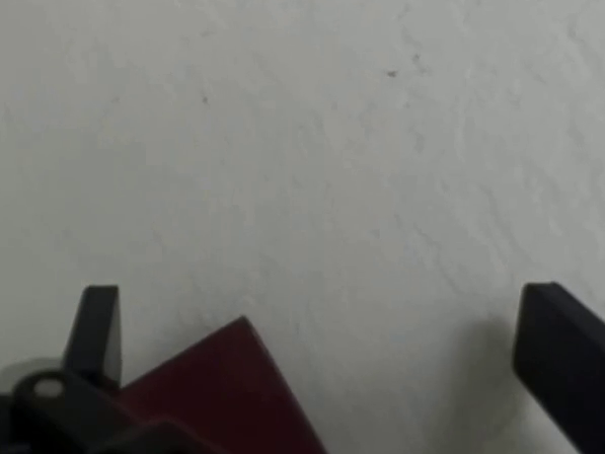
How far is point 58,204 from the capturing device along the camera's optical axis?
0.191 meters

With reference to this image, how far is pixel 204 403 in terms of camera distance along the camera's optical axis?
0.163 meters

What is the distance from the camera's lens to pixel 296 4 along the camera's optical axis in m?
0.200

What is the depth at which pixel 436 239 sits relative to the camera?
18.1 centimetres

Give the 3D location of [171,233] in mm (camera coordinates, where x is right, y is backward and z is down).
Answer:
(-33, -186, 2)

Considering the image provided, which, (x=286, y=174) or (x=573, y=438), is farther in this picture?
(x=286, y=174)

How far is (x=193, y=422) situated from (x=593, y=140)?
11.2 centimetres

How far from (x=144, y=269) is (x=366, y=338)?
0.186ft

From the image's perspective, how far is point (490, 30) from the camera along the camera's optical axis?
0.193m

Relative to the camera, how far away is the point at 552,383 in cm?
15.6

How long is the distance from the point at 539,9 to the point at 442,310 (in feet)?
0.260

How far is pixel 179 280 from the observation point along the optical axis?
18.3 cm

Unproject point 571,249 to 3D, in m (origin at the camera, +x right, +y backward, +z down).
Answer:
(0.059, -0.178, 0.005)

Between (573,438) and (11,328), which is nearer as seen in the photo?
(573,438)

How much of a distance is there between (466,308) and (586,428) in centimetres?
3.9

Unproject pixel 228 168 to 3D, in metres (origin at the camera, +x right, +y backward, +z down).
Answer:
(-0.019, -0.190, -0.015)

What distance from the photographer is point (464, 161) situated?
18.5 centimetres

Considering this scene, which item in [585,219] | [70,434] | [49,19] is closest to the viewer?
[70,434]

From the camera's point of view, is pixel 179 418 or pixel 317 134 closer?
pixel 179 418

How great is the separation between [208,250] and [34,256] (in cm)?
4.7

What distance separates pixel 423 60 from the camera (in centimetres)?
19.3

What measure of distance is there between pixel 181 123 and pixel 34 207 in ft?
0.149

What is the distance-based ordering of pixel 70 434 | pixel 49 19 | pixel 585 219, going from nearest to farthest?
1. pixel 70 434
2. pixel 585 219
3. pixel 49 19
